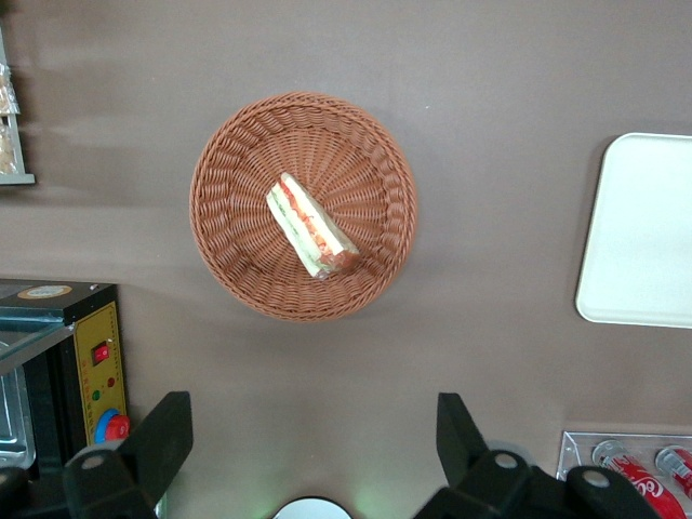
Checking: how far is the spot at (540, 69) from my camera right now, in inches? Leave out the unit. 21.2
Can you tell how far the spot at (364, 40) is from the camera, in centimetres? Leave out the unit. 53.6
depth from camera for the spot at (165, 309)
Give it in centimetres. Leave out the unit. 62.4
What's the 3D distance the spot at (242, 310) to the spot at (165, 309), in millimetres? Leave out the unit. 116
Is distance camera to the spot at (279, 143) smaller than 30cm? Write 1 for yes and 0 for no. 0
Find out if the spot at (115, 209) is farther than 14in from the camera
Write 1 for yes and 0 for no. 1
